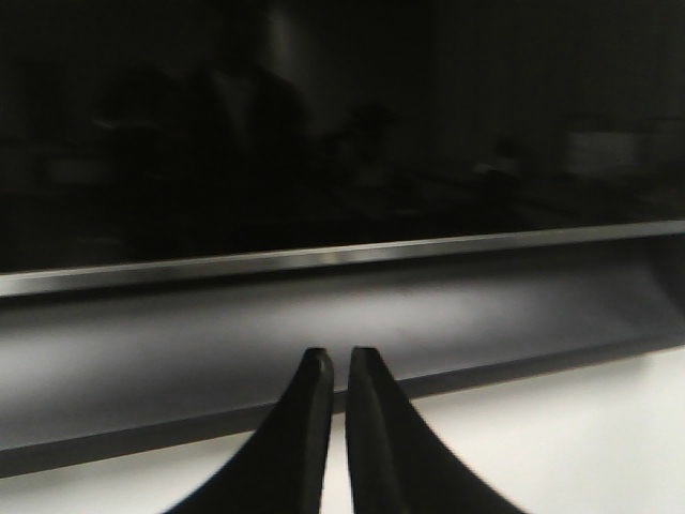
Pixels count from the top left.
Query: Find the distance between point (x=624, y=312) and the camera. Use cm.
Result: 52.1 centimeters
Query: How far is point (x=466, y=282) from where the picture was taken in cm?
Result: 46.6 centimeters
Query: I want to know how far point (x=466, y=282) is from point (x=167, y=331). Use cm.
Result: 25.2 centimeters
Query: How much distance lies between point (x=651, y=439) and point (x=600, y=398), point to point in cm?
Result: 9.7 centimeters
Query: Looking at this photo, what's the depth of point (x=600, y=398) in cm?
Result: 58.3 centimeters
